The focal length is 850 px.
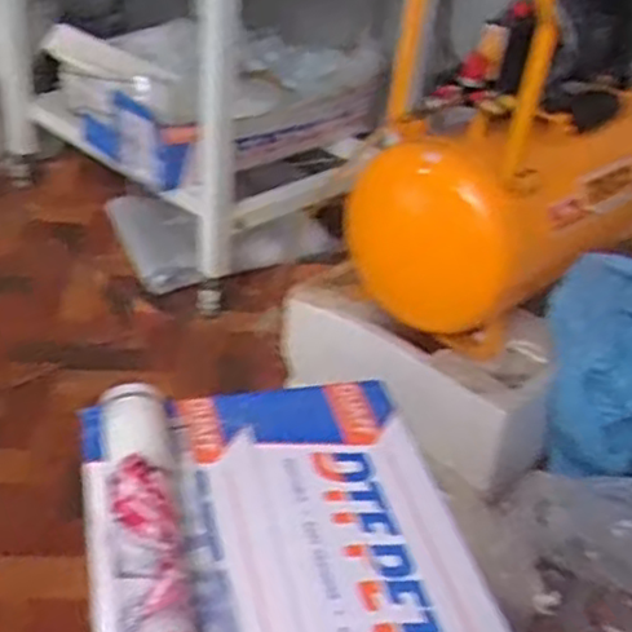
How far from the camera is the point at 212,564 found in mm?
675

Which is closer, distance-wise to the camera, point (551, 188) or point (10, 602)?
point (10, 602)

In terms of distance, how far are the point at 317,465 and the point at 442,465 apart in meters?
0.57

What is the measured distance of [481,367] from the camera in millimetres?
1346

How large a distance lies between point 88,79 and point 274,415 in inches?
52.60

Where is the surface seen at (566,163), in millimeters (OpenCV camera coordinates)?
(404, -246, 1373)

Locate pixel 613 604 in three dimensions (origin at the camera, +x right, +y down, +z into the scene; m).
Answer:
(0.422, 0.409, 1.204)

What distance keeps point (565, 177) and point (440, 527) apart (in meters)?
0.82

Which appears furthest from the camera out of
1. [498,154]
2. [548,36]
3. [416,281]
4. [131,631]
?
[416,281]

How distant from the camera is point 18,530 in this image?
1.23 meters

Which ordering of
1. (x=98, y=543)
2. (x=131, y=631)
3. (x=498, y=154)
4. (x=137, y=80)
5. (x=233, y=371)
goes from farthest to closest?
1. (x=137, y=80)
2. (x=233, y=371)
3. (x=498, y=154)
4. (x=98, y=543)
5. (x=131, y=631)

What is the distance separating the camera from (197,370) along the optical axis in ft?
5.44

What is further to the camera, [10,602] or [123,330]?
[123,330]

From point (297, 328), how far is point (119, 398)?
0.80 m

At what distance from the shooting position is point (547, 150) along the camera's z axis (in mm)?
1377

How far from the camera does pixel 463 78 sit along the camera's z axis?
1.21 metres

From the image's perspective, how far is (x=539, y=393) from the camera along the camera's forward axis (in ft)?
4.37

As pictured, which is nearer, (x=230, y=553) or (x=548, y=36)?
(x=230, y=553)

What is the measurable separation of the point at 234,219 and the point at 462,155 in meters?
0.64

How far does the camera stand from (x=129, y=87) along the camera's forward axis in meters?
1.84

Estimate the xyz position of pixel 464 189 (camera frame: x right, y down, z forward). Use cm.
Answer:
(22.1, -18.8, 126.7)

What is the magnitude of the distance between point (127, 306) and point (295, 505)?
1156mm

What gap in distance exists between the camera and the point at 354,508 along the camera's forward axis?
74.6 cm
